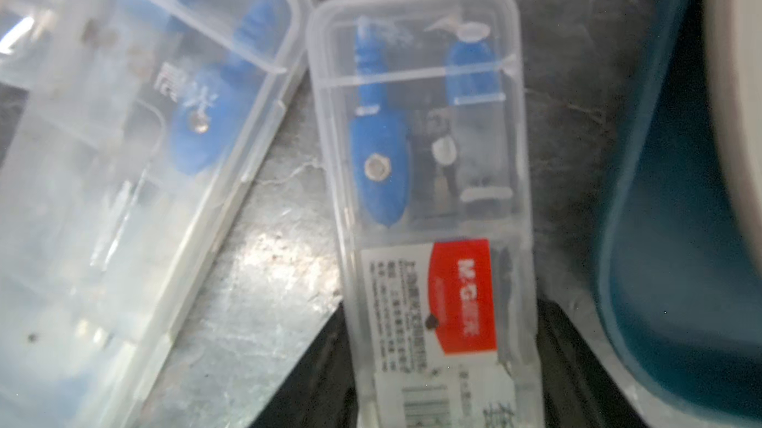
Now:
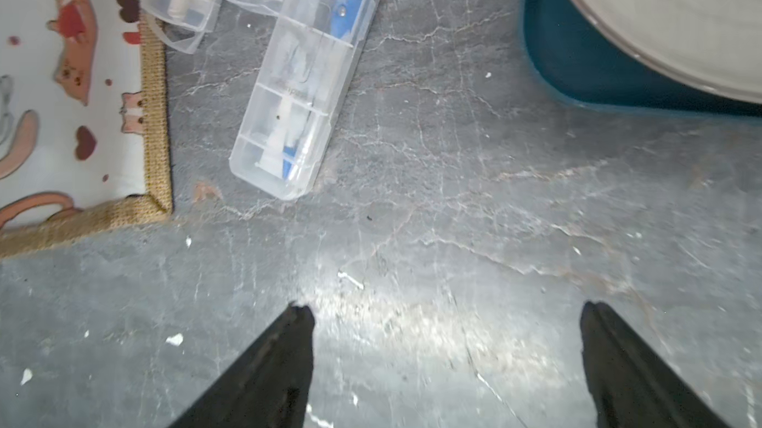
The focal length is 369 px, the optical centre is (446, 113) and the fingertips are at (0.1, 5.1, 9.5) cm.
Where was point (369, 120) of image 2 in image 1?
[260, 313]
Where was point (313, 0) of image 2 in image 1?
[119, 91]
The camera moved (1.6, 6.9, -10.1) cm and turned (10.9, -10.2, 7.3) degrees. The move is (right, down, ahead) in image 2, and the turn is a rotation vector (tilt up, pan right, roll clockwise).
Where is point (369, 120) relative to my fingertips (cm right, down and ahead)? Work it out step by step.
Same point in image 1: (260, 313)
Lens distortion: small
Corrected for the turn = (260, 313) rotated by (-10.9, 10.2, -7.3) degrees = (350, 417)
Parallax in y = 417 - 120 = 297 px
Pixels from centre = 417 - 113 = 304 px
Depth = (focal length * move down - pixels from centre * move ahead) / parallax = (369 * 6.9 - 304 * (-10.1)) / 297 = (2546.1 - (-3070.4)) / 297 = 5616.5 / 297 = 18.9 cm
Right of the camera = (x - centre x) * depth / focal length = (369 - 446) * 18.9 / 369 = -3.9 cm
Down from the camera = (y - centre y) * depth / focal length = (120 - 113) * 18.9 / 369 = 0.4 cm
Offset = (right, down, depth) - fingertips = (-3.9, 0.4, 18.9) - (0.1, 5.1, 9.5) = (-4.0, -4.7, 9.4) cm
Is that point where the fingertips would close? no
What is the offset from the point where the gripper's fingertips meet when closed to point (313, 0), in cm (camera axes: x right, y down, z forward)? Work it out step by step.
Same point in image 1: (119, 91)
Lens distortion: small
Corrected for the turn = (119, 91) rotated by (-10.9, 10.2, -7.3) degrees = (221, 193)
Parallax in y = 193 - 0 = 193 px
Pixels from centre = 193 - 113 = 80 px
Depth = (focal length * move down - pixels from centre * move ahead) / parallax = (369 * 6.9 - 80 * (-10.1)) / 193 = (2546.1 - (-808)) / 193 = 3354.1 / 193 = 17.4 cm
Right of the camera: about -6.3 cm
Down from the camera: about -5.0 cm
Offset = (right, down, depth) - fingertips = (-6.3, -5.0, 17.4) - (0.1, 5.1, 9.5) = (-6.4, -10.1, 7.9) cm
Is that point where the fingertips would close? no
